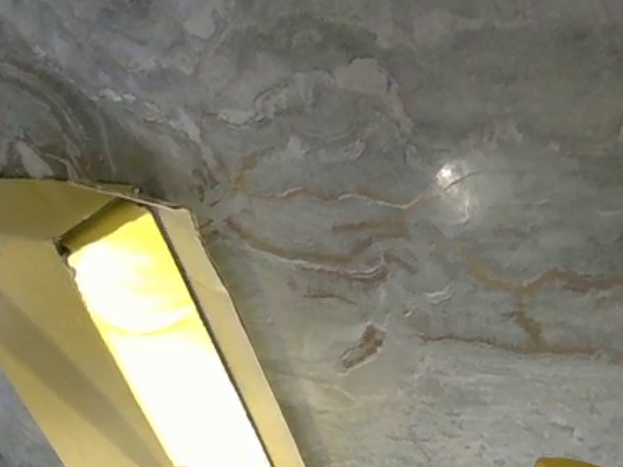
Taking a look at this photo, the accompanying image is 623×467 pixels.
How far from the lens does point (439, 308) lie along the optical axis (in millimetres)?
141

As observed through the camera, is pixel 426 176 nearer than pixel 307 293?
Yes

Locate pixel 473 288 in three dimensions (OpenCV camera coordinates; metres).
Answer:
(0.033, 0.011, 0.132)

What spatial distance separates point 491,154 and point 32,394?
251 mm

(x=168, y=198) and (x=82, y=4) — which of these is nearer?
(x=82, y=4)

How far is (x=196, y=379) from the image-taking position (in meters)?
0.21

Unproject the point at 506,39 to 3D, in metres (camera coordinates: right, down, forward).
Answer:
(0.030, -0.030, 0.100)

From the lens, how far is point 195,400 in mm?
216

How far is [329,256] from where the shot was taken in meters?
0.16

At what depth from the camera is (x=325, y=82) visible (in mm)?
131

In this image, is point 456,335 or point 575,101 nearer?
point 575,101

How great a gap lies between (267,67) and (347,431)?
112 mm

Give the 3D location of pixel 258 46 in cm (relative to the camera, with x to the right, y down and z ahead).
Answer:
(-1.1, -3.9, 13.8)

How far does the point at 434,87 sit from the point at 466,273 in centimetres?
3.9

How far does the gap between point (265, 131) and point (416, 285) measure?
0.05m

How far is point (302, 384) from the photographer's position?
199 mm

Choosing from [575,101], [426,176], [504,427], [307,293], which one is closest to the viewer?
[575,101]

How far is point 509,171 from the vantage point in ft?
0.37

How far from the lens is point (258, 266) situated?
0.18 metres

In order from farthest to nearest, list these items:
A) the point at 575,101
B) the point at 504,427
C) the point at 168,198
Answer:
the point at 168,198, the point at 504,427, the point at 575,101

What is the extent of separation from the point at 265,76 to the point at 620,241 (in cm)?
7.9

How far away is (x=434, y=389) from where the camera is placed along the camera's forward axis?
0.516ft

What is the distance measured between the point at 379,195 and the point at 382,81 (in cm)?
2.5
